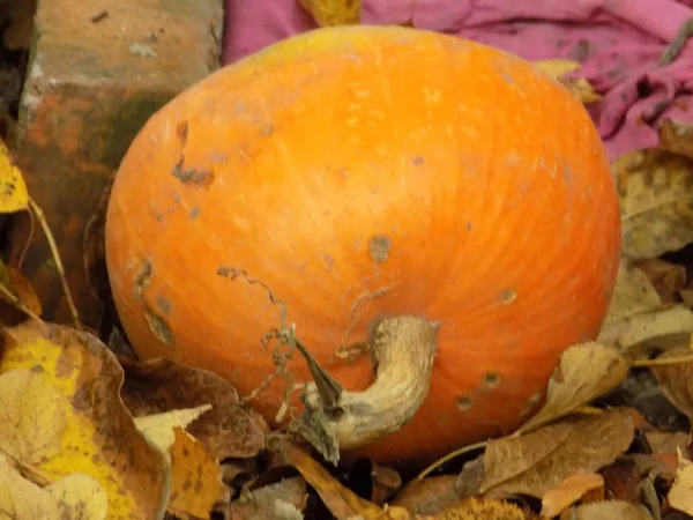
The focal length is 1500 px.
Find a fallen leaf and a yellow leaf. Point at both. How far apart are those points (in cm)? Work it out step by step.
Fallen leaf: pixel (556, 453), depth ≈ 69.6 cm
Yellow leaf: pixel (168, 424), depth ≈ 64.8 cm
Gap in the image plane ≈ 17.6 cm
Depth gap = 69.6 − 64.8 = 4.8 cm
Total distance = √(gap in the image plane² + depth gap²) = √(17.6² + 4.8²) = 18.2 cm
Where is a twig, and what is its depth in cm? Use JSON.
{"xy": [57, 261], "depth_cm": 75.2}
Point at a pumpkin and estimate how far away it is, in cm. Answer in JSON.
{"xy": [370, 238], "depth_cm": 65.9}
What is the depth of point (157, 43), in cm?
87.0
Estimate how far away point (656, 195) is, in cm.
89.9
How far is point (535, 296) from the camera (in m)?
0.686
